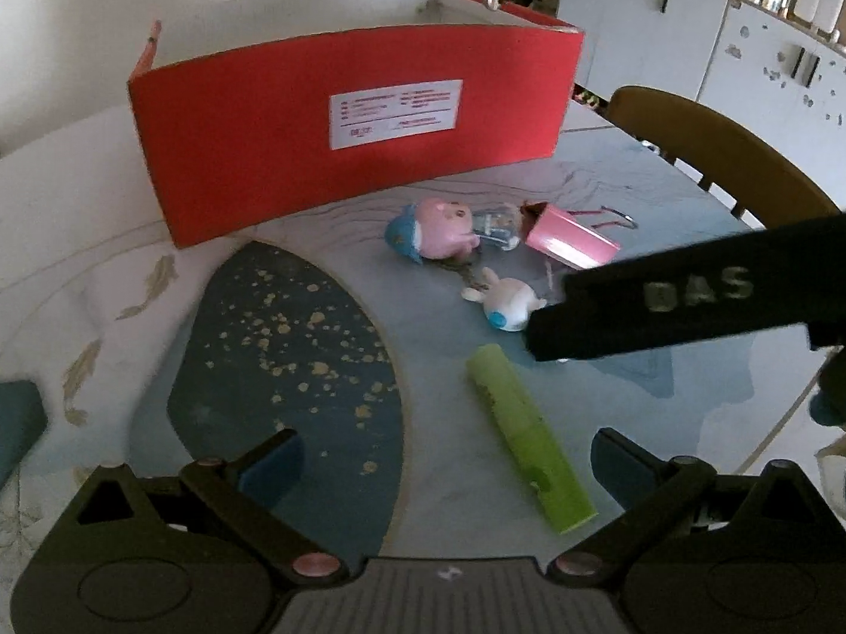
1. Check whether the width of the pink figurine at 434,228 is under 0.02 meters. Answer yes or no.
No.
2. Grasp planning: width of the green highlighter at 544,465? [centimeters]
1.7 centimeters.
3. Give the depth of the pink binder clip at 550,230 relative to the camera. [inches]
8.7 inches.
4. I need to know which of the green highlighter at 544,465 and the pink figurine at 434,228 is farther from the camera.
The pink figurine.
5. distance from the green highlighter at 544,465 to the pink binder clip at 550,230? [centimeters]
12.0 centimeters.
